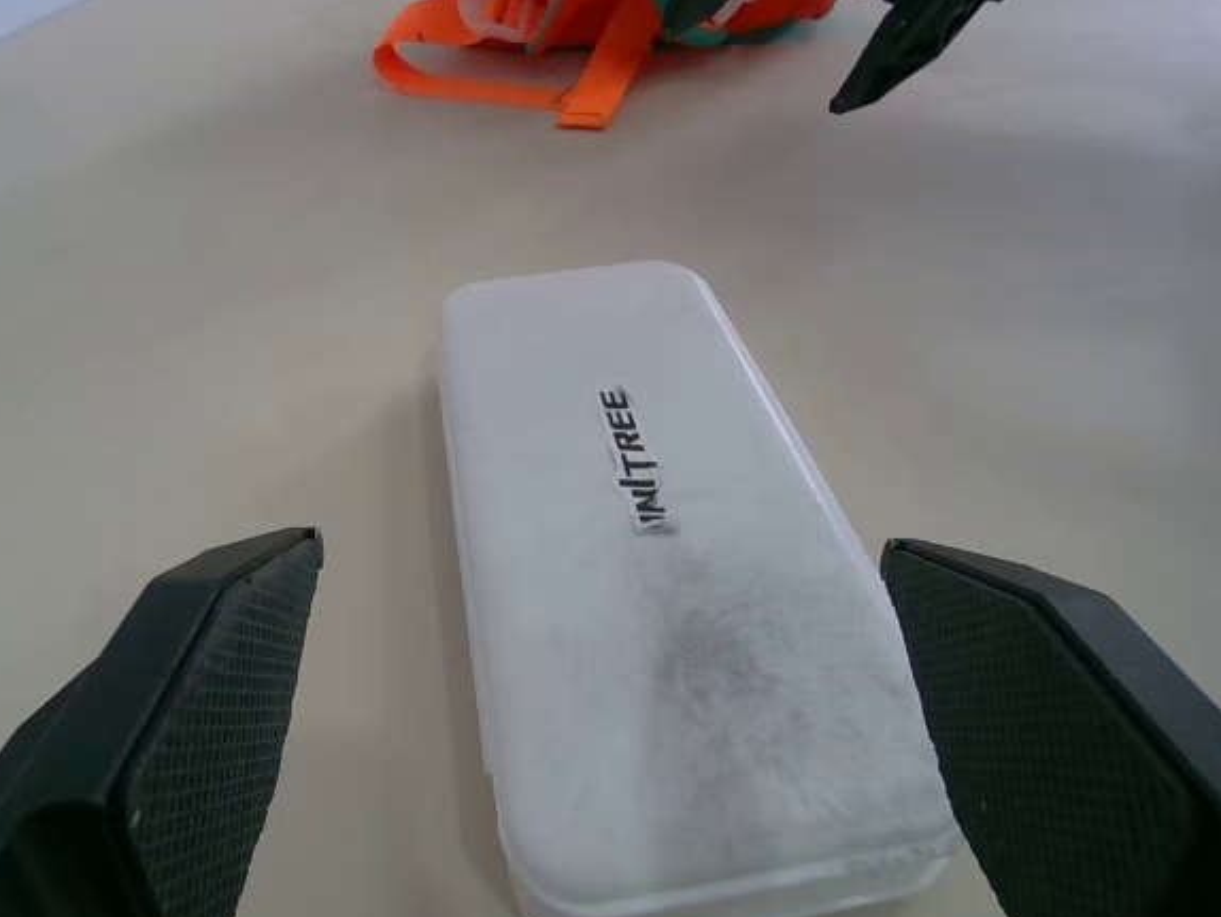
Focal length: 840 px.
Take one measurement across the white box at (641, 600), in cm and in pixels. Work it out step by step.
True size ≈ 7.2 cm
Edges: (471, 636), (865, 553)
Apparent size = sqrt((865 - 471)^2 + (636 - 553)^2) = 403 px
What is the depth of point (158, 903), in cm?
6.1
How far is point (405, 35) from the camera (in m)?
0.399
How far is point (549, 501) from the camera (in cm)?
16.5
